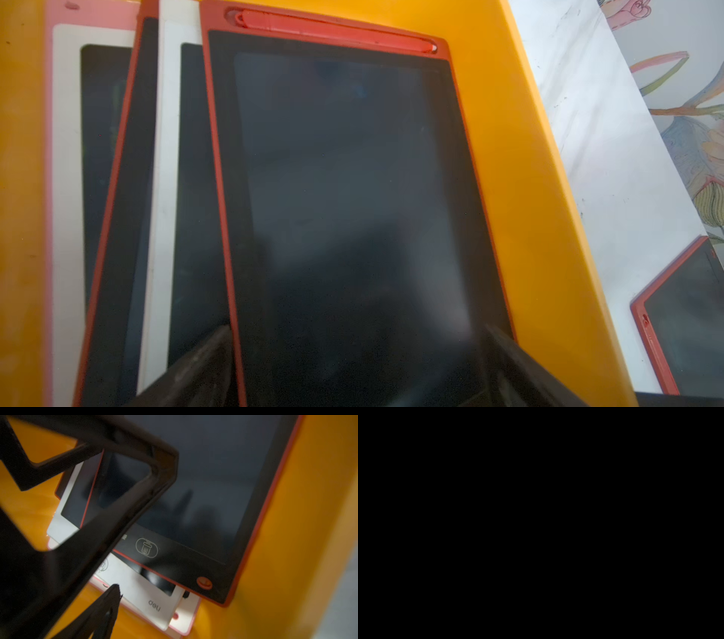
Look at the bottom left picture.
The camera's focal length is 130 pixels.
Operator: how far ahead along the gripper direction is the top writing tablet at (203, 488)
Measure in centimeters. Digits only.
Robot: 3.1
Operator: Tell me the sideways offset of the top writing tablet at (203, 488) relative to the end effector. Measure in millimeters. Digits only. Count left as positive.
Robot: -20
